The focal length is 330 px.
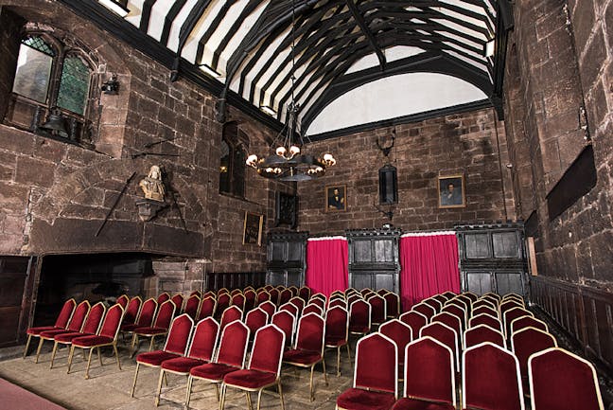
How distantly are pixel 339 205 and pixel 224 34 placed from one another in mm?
6115

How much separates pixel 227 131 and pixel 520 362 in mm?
8929

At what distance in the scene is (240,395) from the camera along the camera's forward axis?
334cm

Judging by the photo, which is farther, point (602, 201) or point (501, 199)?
point (501, 199)

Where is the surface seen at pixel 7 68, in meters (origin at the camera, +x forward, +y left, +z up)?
(5.20, 4.67, 2.12)

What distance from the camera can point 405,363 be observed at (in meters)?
2.59

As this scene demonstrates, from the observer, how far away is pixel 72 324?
15.4 ft

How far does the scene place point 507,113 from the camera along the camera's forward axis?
311 inches

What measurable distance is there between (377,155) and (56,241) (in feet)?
29.2

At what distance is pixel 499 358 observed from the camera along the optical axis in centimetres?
232

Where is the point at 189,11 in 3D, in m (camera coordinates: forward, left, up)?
(7.36, 2.58, 4.26)

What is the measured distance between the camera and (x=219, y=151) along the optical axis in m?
8.79

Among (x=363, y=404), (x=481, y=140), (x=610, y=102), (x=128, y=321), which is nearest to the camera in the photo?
(x=610, y=102)

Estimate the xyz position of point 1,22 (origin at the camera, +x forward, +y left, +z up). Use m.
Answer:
(5.05, 4.62, 2.77)

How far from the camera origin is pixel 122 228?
6223 mm

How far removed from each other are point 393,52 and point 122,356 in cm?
1092

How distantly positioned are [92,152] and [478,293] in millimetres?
8369

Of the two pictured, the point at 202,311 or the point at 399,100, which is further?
the point at 399,100

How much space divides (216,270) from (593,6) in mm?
7946

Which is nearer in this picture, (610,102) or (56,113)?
(610,102)

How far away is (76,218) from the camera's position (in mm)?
5539

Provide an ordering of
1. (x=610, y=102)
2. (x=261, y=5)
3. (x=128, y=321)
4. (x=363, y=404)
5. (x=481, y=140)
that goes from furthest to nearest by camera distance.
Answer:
(x=481, y=140)
(x=261, y=5)
(x=128, y=321)
(x=363, y=404)
(x=610, y=102)

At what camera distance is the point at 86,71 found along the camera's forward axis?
655 cm
